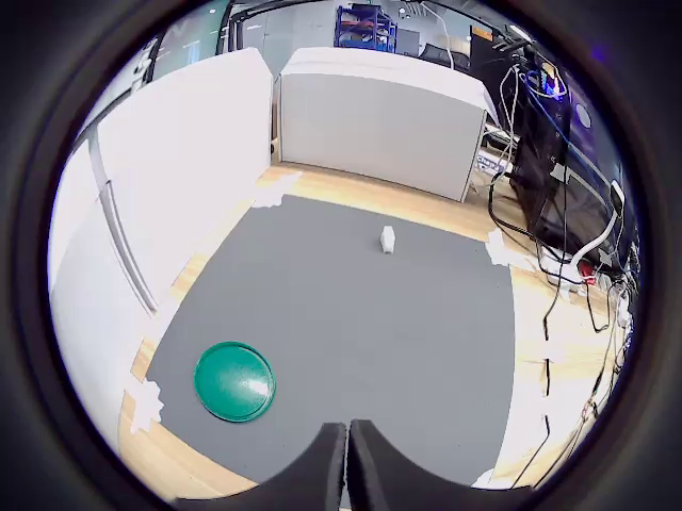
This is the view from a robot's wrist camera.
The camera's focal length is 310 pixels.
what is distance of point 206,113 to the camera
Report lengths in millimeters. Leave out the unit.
282

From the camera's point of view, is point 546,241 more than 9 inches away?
Yes

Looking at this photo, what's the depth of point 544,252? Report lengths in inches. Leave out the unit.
15.3

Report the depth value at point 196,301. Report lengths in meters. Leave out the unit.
0.309

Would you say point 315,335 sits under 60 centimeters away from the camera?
Yes

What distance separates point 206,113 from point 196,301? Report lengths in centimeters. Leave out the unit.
23.4

